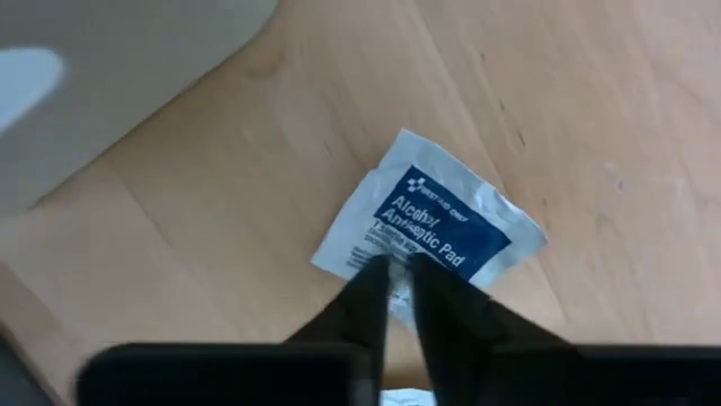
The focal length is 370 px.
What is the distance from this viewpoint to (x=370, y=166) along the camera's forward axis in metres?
0.10

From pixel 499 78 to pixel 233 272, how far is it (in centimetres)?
9.2

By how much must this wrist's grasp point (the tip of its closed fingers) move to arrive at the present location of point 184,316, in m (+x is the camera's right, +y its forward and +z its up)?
(-0.065, 0.001, -0.015)

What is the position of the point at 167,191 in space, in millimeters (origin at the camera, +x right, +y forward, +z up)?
(-54, 101, 4)

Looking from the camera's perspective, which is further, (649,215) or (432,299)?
(649,215)

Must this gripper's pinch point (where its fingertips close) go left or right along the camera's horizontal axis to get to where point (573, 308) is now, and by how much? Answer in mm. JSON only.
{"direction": "right", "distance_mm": 55}

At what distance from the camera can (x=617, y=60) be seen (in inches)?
3.73

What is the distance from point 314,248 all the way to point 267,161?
0.03 meters

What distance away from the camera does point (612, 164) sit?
10.1cm

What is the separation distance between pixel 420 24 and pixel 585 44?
44 millimetres

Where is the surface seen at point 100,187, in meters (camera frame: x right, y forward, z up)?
(-0.073, 0.100, 0.005)

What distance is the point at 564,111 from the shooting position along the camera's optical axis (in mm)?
97

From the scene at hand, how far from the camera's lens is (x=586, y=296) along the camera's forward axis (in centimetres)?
11.1

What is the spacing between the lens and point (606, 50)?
9.4cm

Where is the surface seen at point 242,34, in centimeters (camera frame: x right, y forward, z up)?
(-3.0, 9.0, 4.3)

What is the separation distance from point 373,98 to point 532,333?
2.60 inches

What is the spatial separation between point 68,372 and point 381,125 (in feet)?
0.41

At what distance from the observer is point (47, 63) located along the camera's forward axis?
91 mm

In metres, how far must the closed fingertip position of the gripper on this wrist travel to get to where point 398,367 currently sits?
0.03

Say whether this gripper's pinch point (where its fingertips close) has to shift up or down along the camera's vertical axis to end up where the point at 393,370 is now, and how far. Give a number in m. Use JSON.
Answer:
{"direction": "down", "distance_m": 0.034}

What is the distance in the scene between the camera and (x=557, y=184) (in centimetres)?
10.2

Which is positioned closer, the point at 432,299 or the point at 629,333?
the point at 432,299

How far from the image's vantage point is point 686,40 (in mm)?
94

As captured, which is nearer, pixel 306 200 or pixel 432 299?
pixel 432 299
